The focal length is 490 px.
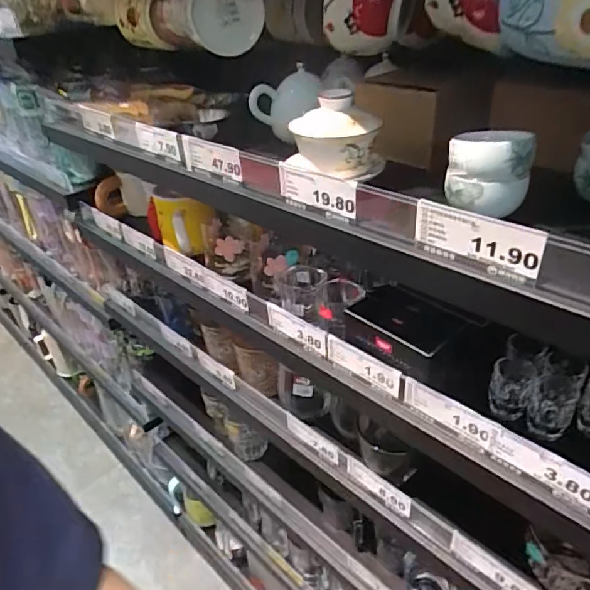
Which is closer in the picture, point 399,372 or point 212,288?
point 399,372

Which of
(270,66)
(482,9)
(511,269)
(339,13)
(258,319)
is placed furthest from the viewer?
(270,66)

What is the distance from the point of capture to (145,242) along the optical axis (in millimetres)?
752

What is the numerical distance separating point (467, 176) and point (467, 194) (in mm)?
16

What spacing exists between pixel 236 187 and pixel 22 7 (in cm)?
57.0

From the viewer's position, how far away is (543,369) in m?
0.453

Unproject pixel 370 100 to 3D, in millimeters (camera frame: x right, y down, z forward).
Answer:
(77, -197, 496)

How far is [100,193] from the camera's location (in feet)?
2.867

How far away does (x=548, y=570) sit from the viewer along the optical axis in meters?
0.457

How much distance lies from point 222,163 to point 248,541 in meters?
0.875

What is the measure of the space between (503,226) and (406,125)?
0.729 feet

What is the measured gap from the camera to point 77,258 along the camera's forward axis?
3.857 ft

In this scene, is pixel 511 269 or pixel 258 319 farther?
pixel 258 319

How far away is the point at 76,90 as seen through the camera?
888 millimetres

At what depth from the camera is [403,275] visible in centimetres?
37.4

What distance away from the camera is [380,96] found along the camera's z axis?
19.23 inches

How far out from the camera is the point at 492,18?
1.367ft

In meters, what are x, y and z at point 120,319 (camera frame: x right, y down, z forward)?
(-0.359, 0.050, 1.001)

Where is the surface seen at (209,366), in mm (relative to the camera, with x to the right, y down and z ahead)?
(-139, 115, 790)

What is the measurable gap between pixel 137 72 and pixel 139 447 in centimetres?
113.6

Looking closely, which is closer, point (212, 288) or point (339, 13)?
point (339, 13)

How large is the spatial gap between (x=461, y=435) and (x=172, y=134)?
1.453ft

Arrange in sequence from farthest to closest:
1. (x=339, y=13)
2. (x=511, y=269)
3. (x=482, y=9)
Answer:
(x=339, y=13)
(x=482, y=9)
(x=511, y=269)
